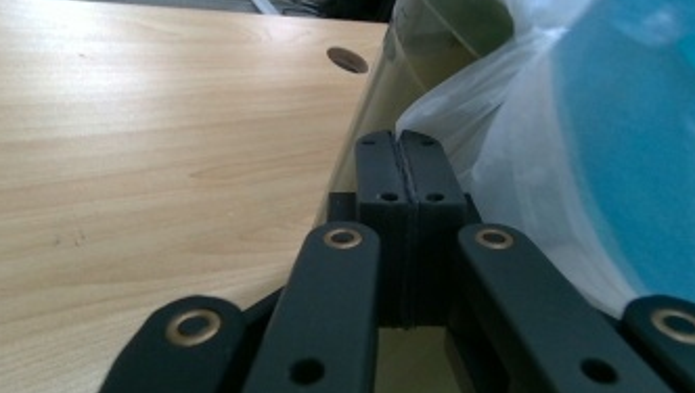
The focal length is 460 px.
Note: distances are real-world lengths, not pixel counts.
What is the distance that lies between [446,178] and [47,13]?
385 millimetres

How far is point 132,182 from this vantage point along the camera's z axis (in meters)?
0.274

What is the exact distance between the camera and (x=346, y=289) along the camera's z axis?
0.214 ft

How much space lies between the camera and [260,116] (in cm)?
36.5

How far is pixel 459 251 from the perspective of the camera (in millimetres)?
76

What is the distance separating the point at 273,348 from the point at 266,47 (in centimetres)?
43.0

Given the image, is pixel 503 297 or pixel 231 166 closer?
pixel 503 297

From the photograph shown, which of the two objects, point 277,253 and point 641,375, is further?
point 277,253

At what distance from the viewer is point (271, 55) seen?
1.440ft

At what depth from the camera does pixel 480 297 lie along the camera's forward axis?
0.068 m

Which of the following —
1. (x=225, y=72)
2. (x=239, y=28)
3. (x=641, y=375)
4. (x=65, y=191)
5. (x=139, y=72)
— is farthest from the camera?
(x=239, y=28)

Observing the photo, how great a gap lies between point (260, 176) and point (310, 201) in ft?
0.127

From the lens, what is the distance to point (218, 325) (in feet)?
0.207

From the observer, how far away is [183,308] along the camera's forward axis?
0.065 meters

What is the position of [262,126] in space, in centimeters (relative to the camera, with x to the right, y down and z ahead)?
(-6.6, -5.5, 35.7)

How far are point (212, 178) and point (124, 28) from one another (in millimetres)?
177

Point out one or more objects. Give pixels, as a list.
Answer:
- bag [551,143]

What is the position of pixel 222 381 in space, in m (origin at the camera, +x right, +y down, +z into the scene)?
(-0.015, 0.022, 0.055)
